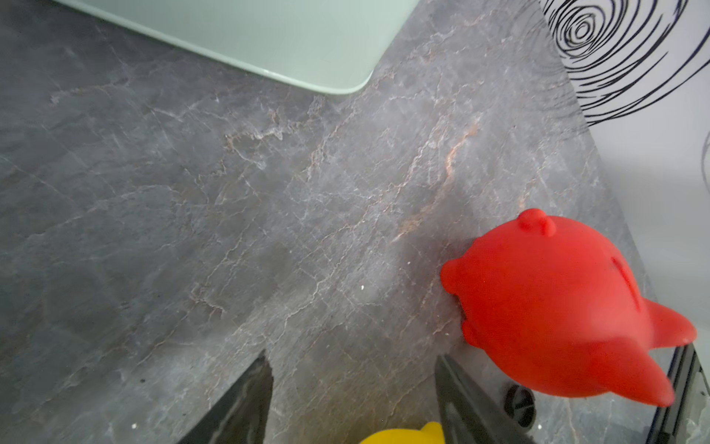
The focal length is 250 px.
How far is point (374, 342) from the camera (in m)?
0.179
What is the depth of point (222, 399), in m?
0.071
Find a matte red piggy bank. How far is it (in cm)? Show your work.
Position in the image: (563, 322)
Edges: (518, 382), (622, 255)
Size in the image = sqrt((622 - 518)^2 + (382 - 255)^2) = 164 px
True size: about 10.0 cm
Depth = focal length * true size / size in the image = 250 * 10.0 / 164 = 15.2 cm
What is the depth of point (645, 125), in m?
0.392
